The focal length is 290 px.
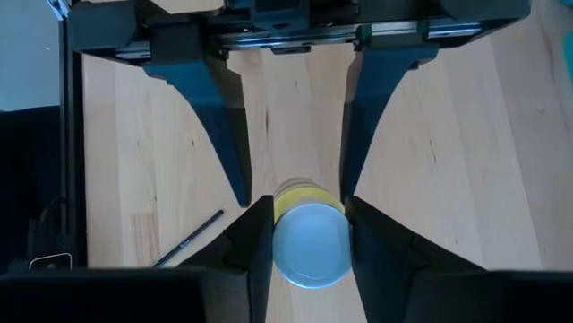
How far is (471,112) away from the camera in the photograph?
287 millimetres

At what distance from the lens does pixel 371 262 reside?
0.263 ft

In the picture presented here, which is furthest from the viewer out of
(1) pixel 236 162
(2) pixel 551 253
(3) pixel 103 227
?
(3) pixel 103 227

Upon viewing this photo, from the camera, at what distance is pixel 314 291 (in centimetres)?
29.8

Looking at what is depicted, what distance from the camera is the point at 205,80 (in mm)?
122

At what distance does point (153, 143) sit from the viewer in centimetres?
33.9

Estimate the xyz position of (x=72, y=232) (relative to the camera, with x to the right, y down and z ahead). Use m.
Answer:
(-0.248, 0.085, 0.338)

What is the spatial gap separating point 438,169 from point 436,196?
0.027 meters

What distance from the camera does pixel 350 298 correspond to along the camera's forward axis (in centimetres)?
28.5

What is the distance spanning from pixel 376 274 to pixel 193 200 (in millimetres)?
276

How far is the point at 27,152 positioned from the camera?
36.3cm

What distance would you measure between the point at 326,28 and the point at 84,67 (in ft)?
1.211

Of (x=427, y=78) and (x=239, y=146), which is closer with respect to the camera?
(x=239, y=146)

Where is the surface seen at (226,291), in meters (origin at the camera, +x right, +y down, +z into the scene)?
(-0.009, 0.020, 0.045)

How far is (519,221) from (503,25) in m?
0.236

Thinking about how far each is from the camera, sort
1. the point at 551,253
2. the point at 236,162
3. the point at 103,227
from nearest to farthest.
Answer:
the point at 236,162
the point at 551,253
the point at 103,227

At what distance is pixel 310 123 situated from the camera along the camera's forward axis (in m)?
0.312

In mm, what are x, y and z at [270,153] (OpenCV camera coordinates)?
(-15, -7, 315)

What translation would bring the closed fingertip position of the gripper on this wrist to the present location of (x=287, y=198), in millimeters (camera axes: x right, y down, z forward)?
(-10, -5, -8)

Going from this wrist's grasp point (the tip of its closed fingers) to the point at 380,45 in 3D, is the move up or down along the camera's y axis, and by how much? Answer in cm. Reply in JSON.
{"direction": "up", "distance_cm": 6.1}

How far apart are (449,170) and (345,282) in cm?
15.1

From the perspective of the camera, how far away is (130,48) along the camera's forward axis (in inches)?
4.62

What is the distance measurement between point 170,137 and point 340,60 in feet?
0.689

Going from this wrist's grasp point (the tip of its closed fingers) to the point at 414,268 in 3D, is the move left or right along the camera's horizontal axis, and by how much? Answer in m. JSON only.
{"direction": "right", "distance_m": 0.016}

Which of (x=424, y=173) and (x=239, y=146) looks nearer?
(x=239, y=146)

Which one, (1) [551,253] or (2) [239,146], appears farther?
(1) [551,253]

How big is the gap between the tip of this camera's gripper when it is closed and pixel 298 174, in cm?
19.8
